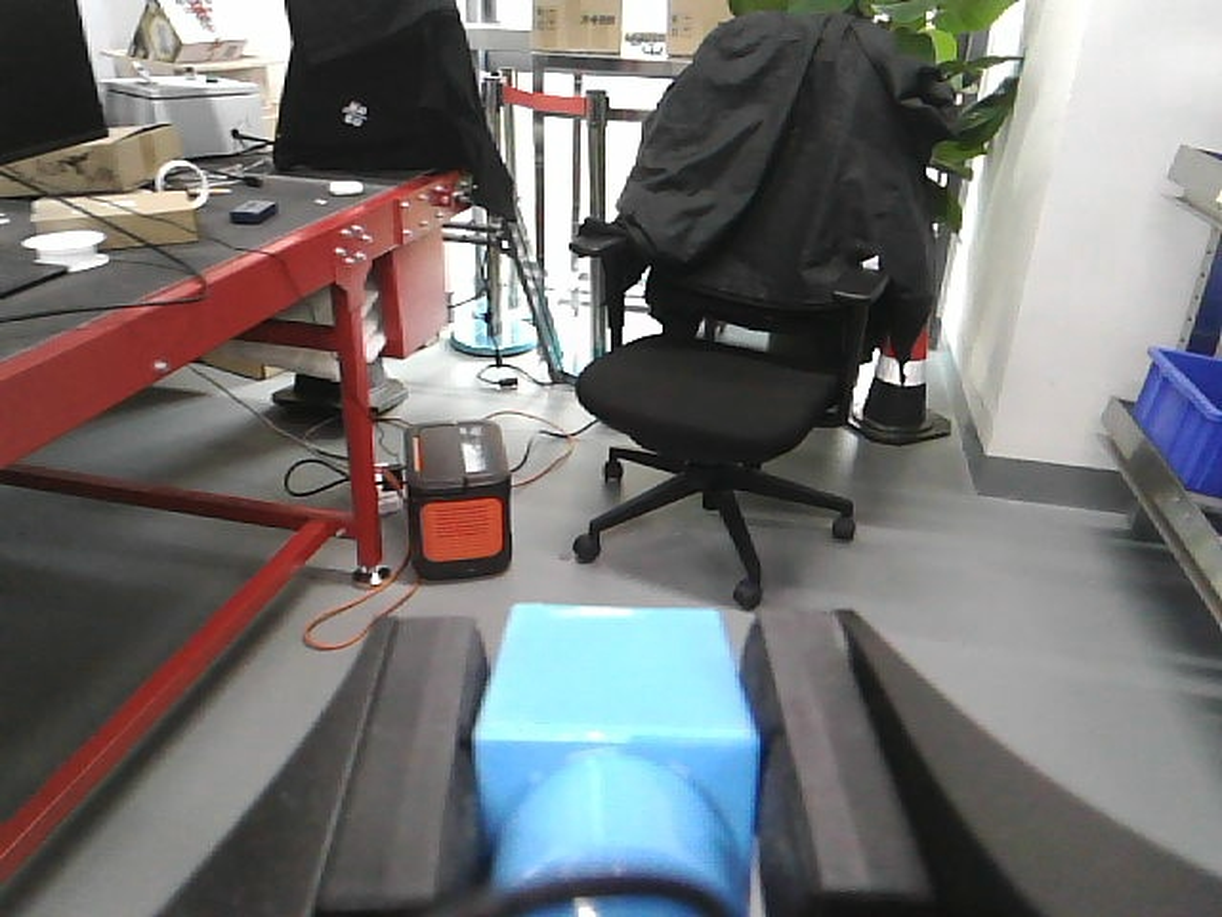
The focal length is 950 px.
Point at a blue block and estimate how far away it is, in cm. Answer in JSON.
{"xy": [613, 715], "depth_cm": 9.2}
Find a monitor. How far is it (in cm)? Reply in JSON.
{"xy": [48, 86], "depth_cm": 136.3}
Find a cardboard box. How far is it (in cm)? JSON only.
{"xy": [121, 161], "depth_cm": 171.2}
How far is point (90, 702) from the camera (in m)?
1.698
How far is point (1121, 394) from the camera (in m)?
2.173
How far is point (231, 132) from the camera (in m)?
2.169
